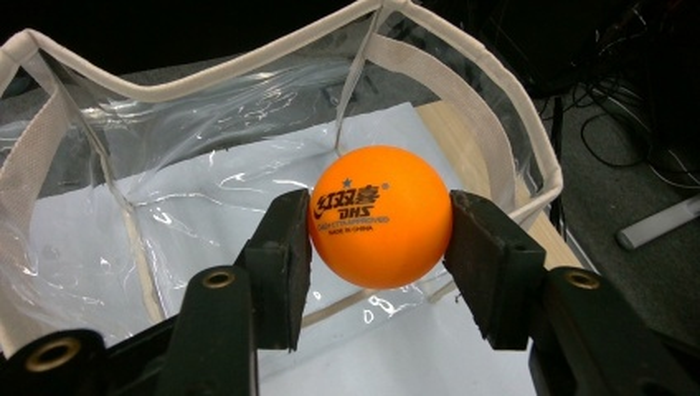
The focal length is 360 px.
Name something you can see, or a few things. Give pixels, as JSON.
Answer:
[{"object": "orange ball", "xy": [380, 216]}, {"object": "clear bag", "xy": [463, 91]}]

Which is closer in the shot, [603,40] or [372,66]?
[372,66]

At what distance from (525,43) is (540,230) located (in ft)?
4.049

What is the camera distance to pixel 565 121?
1447 millimetres

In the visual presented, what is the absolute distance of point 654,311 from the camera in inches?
44.02

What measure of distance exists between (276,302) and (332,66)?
0.270 m

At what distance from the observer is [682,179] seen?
137.8cm

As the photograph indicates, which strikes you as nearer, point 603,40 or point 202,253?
point 202,253

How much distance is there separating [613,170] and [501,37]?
2.248 ft

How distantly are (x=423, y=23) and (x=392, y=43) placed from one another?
0.101 ft

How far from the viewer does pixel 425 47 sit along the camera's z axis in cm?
26.6

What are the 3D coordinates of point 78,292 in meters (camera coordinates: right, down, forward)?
(-0.239, 0.084, 0.315)

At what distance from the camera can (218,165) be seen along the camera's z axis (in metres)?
0.389

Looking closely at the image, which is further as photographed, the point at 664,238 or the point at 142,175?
the point at 664,238

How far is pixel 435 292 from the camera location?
344mm

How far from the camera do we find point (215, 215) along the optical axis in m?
0.367

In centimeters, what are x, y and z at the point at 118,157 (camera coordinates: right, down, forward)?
(-20.0, -3.5, 30.9)

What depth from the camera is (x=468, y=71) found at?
0.841 feet
